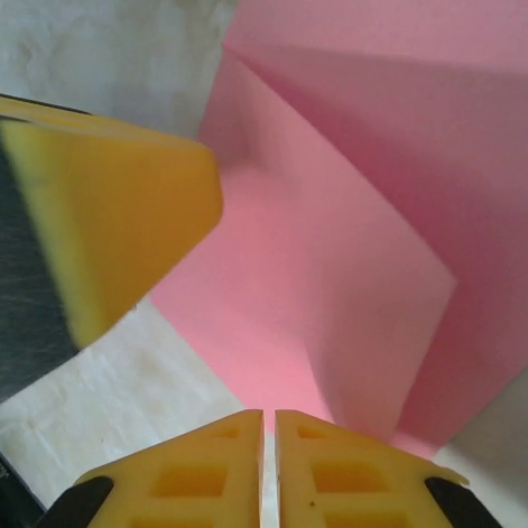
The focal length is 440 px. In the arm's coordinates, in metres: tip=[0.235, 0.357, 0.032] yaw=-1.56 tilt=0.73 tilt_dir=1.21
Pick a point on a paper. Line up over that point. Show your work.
Paper: pixel (475, 104)
Going straight down, the gripper lands at: (327, 390)
Offset right in the image ≈ 0.030 m
Offset up in the image ≈ 0.065 m
Image right, in the arm's axes = (cos(yaw), sin(yaw)) = (cos(-1.56), sin(-1.56)) = (0.011, -1.000)
Image up, in the arm's axes = (-sin(yaw), cos(yaw)) = (1.000, 0.011)
Move = offset right × image right + offset up × image up = 0.030 × (0.011, -1.000) + 0.065 × (1.000, 0.011) = (0.065, -0.029) m
Target = tip + move = (0.235, 0.357) + (0.065, -0.029) = (0.300, 0.328) m
Distance to move = √(0.065² + (-0.029)²) = 0.071 m
Already lined up (within 0.02 m)? 0.071 ≥ 0.02, so no
